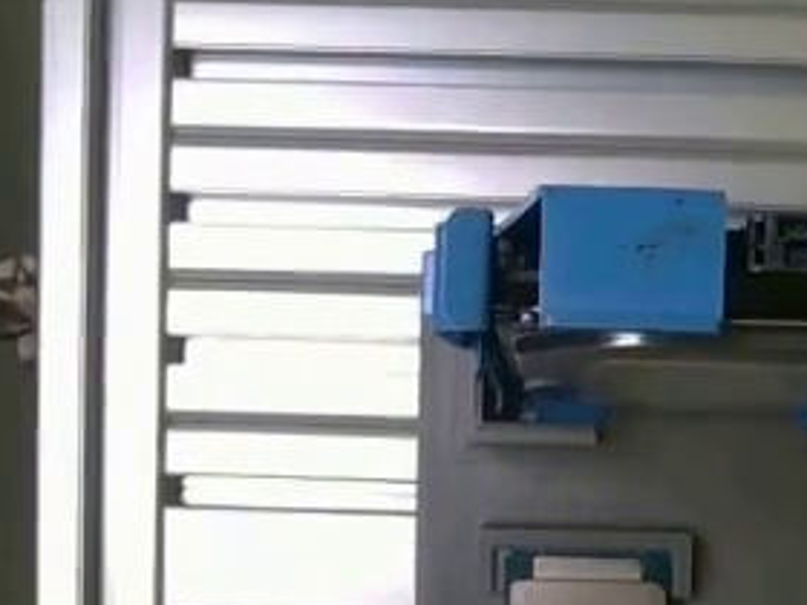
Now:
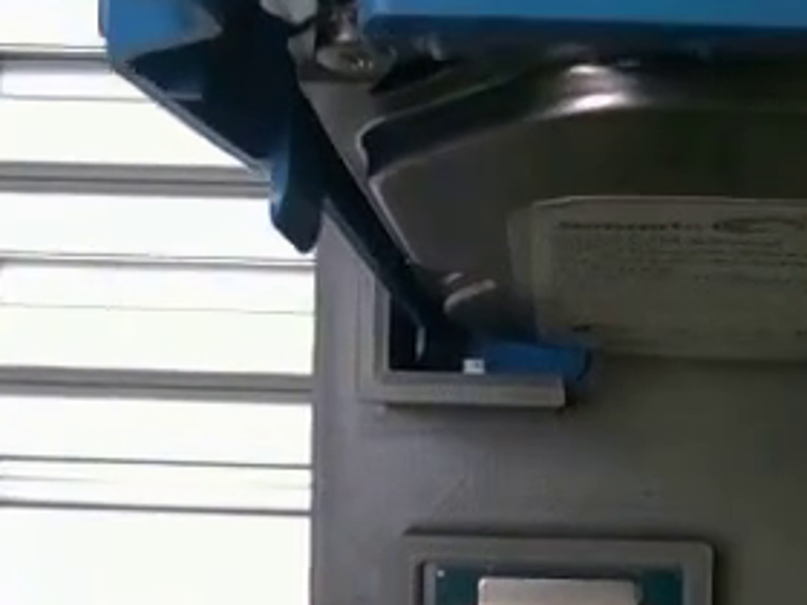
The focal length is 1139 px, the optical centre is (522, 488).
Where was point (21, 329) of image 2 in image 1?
[212, 385]
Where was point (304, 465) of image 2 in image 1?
[412, 480]
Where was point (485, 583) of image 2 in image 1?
[538, 560]
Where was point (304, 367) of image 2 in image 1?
[411, 411]
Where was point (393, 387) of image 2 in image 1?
[481, 432]
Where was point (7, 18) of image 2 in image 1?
[204, 171]
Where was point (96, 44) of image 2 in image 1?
[267, 188]
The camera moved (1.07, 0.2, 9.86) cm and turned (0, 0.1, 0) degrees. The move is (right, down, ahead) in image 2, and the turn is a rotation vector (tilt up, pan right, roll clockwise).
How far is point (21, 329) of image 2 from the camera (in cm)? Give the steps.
In image 1: (212, 385)
Lens distortion: small
With the camera's turn undone = (212, 385) rotated by (0, -0.1, 0) degrees = (210, 385)
Disparity in x = 210 - 21 = 189 px
Pixels from centre = 210 - 522 = -312 px
Depth = (focal length · move right - pixels from centre · move ahead) / disparity = (1139 · 1.07 - (-312) · 9.86) / 189 = (1218.73 - (-3076.32)) / 189 = 4295.05 / 189 = 22.7 cm
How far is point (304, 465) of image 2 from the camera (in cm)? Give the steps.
In image 1: (412, 480)
Lens distortion: small
With the camera's turn undone = (412, 480) rotated by (0, -0.1, 0) degrees = (410, 480)
Disparity in x = 410 - 304 = 106 px
Pixels from centre = 410 - 522 = -112 px
Depth = (focal length · move right - pixels from centre · move ahead) / disparity = (1139 · 1.07 - (-112) · 9.86) / 106 = (1218.73 - (-1104.32)) / 106 = 2323.05 / 106 = 21.9 cm
